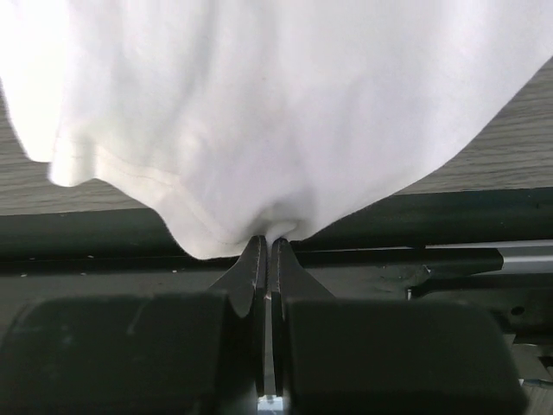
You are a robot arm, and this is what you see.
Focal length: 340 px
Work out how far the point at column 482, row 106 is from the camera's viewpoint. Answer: 12.4 centimeters
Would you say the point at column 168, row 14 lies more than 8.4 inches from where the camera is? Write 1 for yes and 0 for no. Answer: 0
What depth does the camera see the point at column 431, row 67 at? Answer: 11.9 centimeters
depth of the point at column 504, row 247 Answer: 16.6 centimeters
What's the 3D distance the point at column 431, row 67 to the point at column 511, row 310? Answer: 13.1 centimeters
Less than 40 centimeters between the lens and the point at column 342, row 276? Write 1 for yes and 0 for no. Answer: 1
